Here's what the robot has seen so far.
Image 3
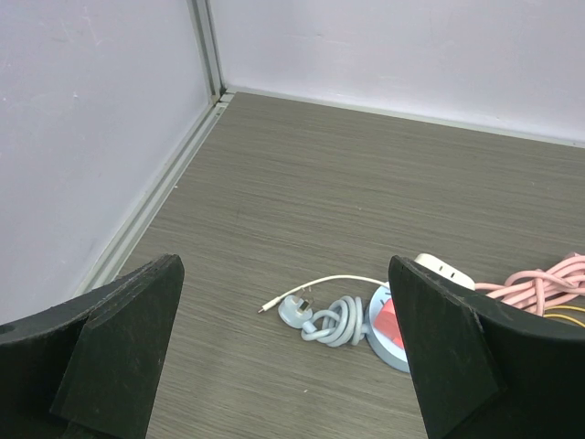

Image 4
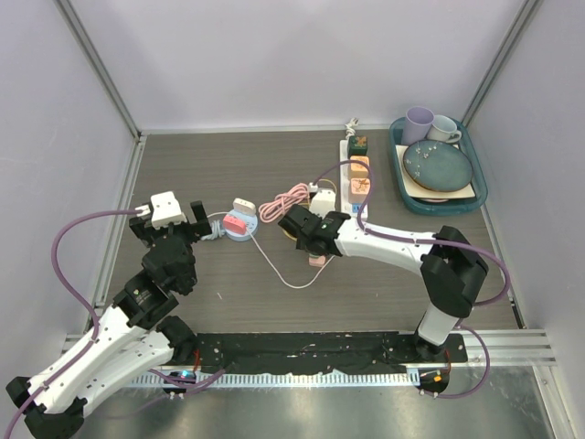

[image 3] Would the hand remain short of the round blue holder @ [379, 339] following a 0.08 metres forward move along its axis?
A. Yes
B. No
B

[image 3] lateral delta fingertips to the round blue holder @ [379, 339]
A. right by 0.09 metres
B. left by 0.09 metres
A

